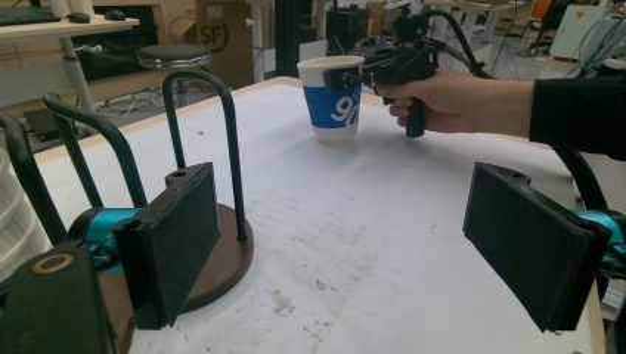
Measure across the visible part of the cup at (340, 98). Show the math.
Real size ~ 6.4 cm
Edges: (306, 98), (359, 98)
Size in pixels = 359 - 306 = 53 px
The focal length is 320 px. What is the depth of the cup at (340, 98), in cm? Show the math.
Depth = focal length * real size / size in pixels = 320 * 6.4 / 53 = 38.6 cm
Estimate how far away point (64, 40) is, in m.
1.50
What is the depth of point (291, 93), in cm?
60.4
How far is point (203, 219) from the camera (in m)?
0.09
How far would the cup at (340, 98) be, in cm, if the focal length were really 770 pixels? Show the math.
Depth = focal length * real size / size in pixels = 770 * 6.4 / 53 = 93.0 cm
